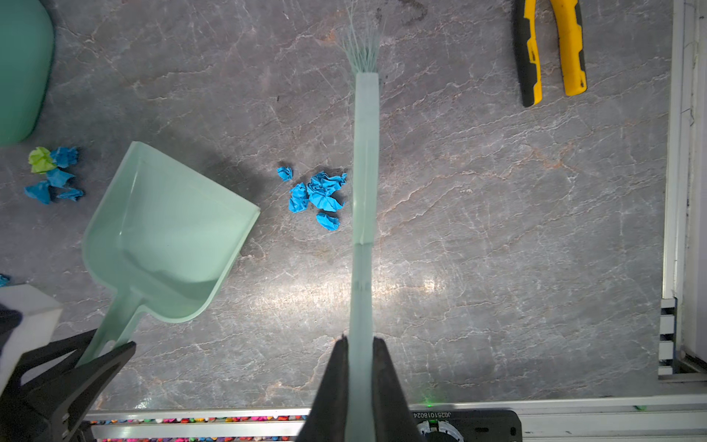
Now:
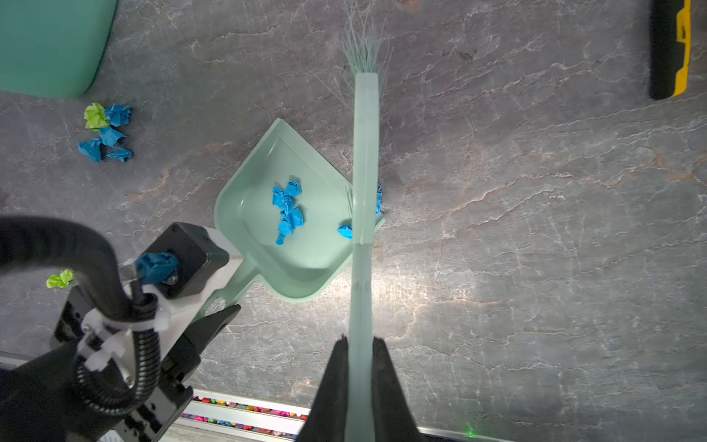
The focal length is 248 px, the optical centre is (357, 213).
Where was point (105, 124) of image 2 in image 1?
[52, 166]
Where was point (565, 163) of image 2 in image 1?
[468, 163]
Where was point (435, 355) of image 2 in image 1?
[387, 339]
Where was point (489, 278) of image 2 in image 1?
[422, 265]
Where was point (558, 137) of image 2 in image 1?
[460, 142]
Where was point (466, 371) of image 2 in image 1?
[415, 348]
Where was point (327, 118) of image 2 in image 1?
[268, 142]
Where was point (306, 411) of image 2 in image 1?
[285, 412]
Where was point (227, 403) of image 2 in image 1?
[205, 420]
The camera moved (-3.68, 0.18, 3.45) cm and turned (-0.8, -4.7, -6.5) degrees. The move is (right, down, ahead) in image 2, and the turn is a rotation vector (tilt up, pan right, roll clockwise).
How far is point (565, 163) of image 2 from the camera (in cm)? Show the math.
Same point in image 1: (468, 163)
Lens distortion: small
Without the rotation = (468, 163) rotated by (0.8, 4.7, 6.5) degrees = (499, 172)
Shift in x = 499 - 565 = -66 px
Pixels from centre = 499 - 357 = 142 px
Depth = (focal length · move right - pixels from centre · move ahead) / shift = (248 · (-3.68) - 142 · 3.45) / (-66) = (-912.64 - 489.9) / (-66) = -1402.54 / (-66) = 21.3 cm
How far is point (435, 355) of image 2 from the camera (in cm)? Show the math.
Same point in image 1: (387, 339)
Lens distortion: small, but non-square pixels can throw off triangulation
Depth ≈ 26.0 cm
